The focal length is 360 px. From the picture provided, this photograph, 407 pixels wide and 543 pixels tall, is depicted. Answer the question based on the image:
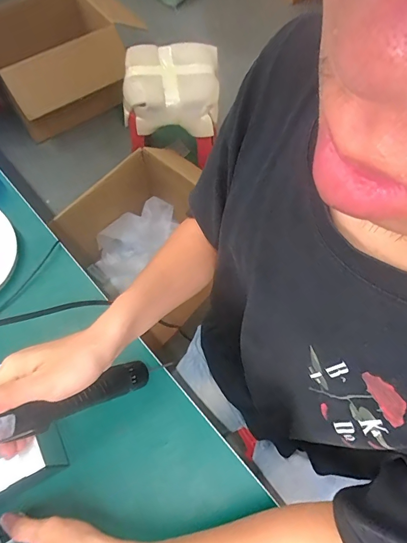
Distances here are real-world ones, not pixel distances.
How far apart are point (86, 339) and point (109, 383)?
0.239 feet

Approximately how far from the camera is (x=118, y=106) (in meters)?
1.748

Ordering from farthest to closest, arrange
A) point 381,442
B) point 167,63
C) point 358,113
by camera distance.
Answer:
1. point 167,63
2. point 381,442
3. point 358,113

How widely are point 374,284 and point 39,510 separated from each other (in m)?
0.425

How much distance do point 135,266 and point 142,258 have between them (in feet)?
0.132

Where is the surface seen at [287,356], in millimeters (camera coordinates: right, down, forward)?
(85, 86, 367)

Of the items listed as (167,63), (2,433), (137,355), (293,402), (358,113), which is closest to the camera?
(358,113)

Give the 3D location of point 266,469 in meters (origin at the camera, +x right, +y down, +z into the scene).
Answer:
(0.101, 0.320, 0.588)

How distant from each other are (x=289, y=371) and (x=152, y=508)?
0.224 m

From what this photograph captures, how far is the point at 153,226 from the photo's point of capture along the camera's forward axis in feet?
4.354

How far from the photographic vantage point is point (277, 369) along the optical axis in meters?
0.400

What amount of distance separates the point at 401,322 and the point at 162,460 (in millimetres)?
338

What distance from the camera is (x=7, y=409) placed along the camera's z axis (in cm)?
29.5

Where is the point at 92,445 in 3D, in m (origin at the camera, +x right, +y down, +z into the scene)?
(-0.132, 0.208, 0.435)

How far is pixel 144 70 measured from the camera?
118.1 cm

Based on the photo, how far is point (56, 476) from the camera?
41.6cm

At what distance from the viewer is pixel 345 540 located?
321 mm

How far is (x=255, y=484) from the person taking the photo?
0.425m

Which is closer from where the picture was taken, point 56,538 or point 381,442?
point 381,442

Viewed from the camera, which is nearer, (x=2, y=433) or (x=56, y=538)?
(x=2, y=433)

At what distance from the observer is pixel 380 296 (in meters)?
0.216

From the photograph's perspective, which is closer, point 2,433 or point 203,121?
point 2,433

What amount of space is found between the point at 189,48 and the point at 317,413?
4.189 ft
